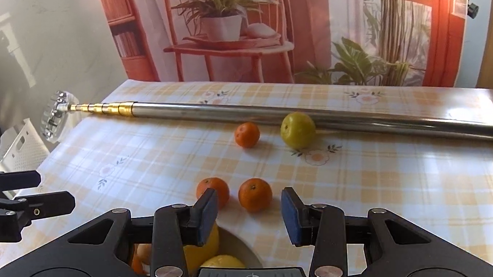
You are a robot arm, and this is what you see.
How much jaw opening does the small orange near x=254, y=194 require?
(A) 1.4 in
(B) 0.8 in
(C) 0.5 in
Answer: (A)
From this vantage point, how far off is the green apple?
(A) 7.4 in
(B) 13.5 in
Answer: (B)
With the gripper opened to 0.78 in, will the green apple fit between the fingers?
(A) Yes
(B) No
Answer: (B)
